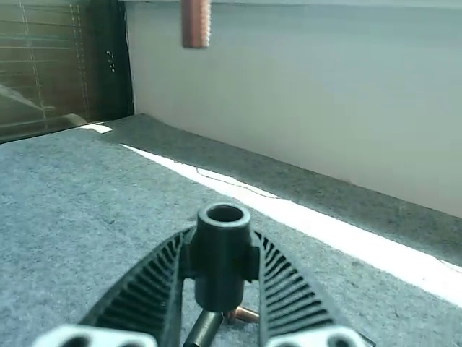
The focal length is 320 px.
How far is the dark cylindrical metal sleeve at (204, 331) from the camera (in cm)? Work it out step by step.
Physical span ≈ 1.7 cm
Opposite edges: (193, 325), (213, 336)
Span in the image = √((213 - 193)² + (336 - 325)²) = 23 px
Distance from the camera = focal length · physical span / span in the image = 320 · 1.7 / 23 = 23.7 cm
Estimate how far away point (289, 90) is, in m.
0.52
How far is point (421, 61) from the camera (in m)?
0.40
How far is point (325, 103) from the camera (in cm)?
48.8
